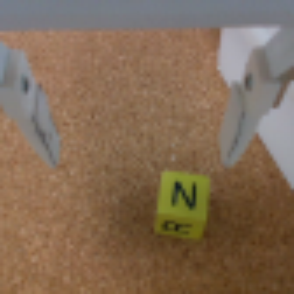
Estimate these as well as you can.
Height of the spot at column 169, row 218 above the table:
2.6 cm
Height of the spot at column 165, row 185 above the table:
3.3 cm
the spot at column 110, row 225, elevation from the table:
0.0 cm
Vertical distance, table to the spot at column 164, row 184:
3.3 cm
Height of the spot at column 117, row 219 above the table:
0.0 cm
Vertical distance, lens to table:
25.8 cm
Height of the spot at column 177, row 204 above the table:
3.2 cm
